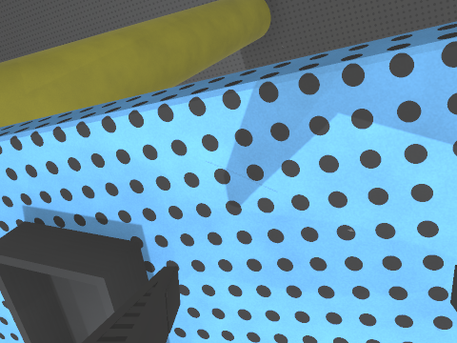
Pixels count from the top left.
How far would my fingertips travel in a straight line to get to the tray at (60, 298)?
A) 4 centimeters B) 8 centimeters C) 17 centimeters
Answer: C)
Give me the in-plane correction for aiming the gripper at the surface at (359, 57).
A) right by 1 centimeter; down by 8 centimeters B) right by 1 centimeter; up by 8 centimeters
Answer: B)
What up/down adjustment of the end effector, in its own frame, centers it on the surface at (316, 103)?
A) down by 6 centimeters B) up by 6 centimeters
Answer: B)
Align with the surface at (42, 284): left or right?
A) left B) right
Answer: A)
How far should the end effector advance along its axis to be level with the surface at (316, 103)? Round it.
Answer: 1 centimeter
